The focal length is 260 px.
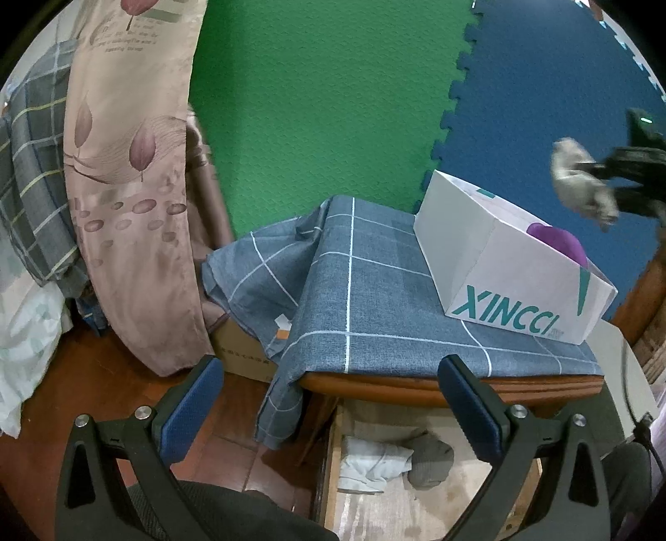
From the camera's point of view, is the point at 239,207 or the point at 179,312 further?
the point at 239,207

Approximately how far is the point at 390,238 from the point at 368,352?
0.222m

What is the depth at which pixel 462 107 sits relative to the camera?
15.23 inches

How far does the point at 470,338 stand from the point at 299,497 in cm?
50.6

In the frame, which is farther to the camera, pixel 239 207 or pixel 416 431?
pixel 239 207

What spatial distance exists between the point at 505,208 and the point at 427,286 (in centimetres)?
26.3

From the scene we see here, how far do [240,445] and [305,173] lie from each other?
64.2cm

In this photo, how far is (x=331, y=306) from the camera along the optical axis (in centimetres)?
22.0

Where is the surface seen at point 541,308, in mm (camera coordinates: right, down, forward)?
(242, 29, 221)

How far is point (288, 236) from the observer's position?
0.511 m

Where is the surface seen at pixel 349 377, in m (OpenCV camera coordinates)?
(0.013, 0.068, 0.176)

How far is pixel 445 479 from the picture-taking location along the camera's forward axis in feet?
0.888

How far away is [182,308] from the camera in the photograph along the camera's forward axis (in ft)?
1.564

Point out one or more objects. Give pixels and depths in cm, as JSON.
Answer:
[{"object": "pink leaf-print curtain", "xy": [129, 167], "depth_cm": 33.1}, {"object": "grey checked cloth", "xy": [375, 300], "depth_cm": 23.8}, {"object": "box", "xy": [470, 254], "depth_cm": 21.6}, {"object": "open wooden drawer", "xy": [329, 470], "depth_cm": 23.5}, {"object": "white garment", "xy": [371, 462], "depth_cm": 26.8}]

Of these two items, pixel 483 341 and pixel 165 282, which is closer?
pixel 483 341

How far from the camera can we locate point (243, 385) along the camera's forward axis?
24.34 inches

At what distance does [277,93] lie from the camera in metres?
0.435

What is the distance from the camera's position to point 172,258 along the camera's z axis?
448 mm
